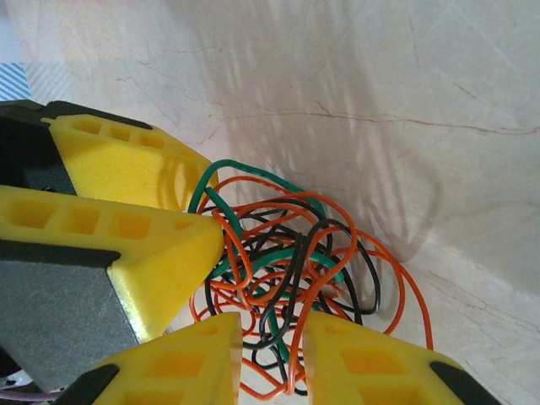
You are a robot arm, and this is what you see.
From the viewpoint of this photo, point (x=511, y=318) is 9.5 cm away.
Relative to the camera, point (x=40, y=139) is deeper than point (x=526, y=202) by 3.4 cm.
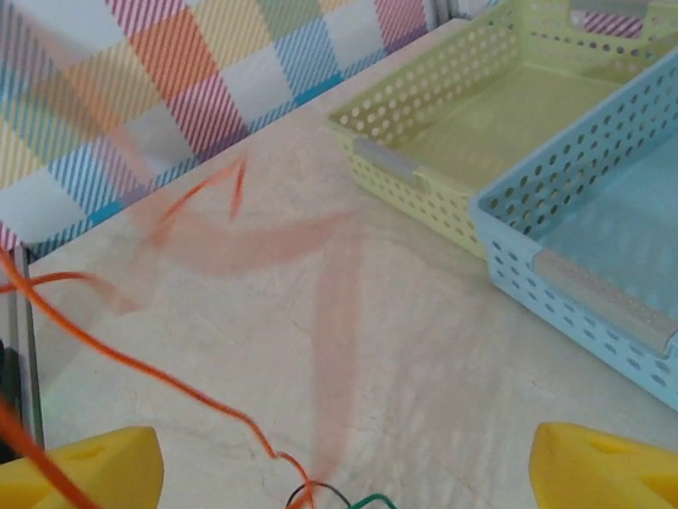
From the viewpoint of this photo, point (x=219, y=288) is 46.9 cm away.
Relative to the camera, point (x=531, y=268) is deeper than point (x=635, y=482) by 24.0 cm.
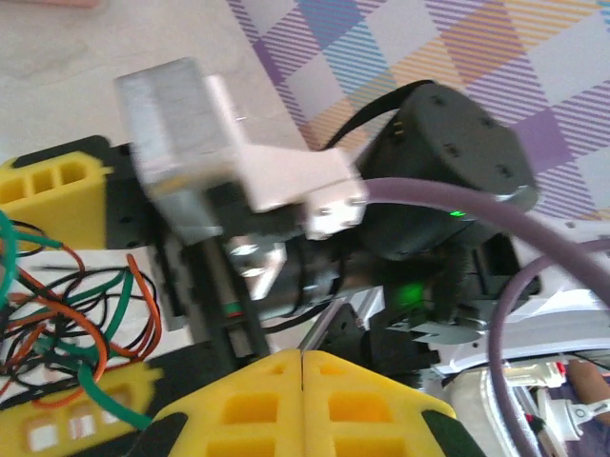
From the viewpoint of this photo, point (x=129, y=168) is 15.7 cm away.
